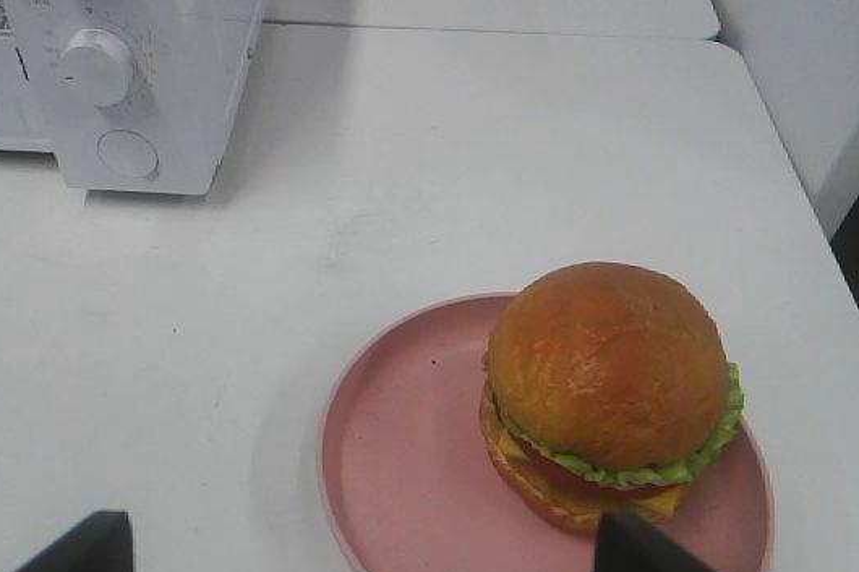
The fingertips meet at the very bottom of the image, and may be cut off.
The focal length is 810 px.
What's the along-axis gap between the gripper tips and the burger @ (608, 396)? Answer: Projected onto the approach axis, the distance from the fingertips to the burger @ (608, 396) comes to 185 mm.
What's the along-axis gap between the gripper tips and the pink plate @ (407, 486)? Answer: Projected onto the approach axis, the distance from the fingertips to the pink plate @ (407, 486) comes to 244 mm.
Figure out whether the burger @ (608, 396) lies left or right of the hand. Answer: Relative to the end effector, the burger @ (608, 396) falls on the right.
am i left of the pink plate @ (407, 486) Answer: yes
